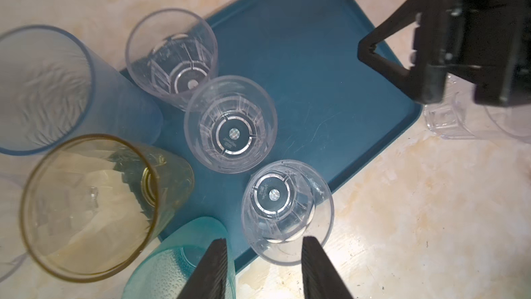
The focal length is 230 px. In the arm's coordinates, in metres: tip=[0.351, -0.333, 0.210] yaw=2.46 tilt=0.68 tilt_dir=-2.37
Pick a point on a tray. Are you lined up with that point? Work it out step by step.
Tray: at (290, 32)
Going straight down, the gripper lands at: (247, 201)
Offset right in the image ≈ 0.060 m
Offset up in the image ≈ 0.216 m
Image right, in the arm's axes = (cos(yaw), sin(yaw)) = (cos(2.46), sin(2.46)) = (-0.777, 0.630)
Image up, in the arm's axes = (-sin(yaw), cos(yaw)) = (-0.630, -0.777)
Move = offset right × image right + offset up × image up = 0.060 × (-0.777, 0.630) + 0.216 × (-0.630, -0.777) = (-0.183, -0.130) m
Target = tip + move = (0.351, -0.333) + (-0.183, -0.130) = (0.168, -0.463) m
Distance to move = √((-0.183)² + (-0.130)²) = 0.224 m
Lined up (within 0.02 m)? 0.224 ≥ 0.02, so no
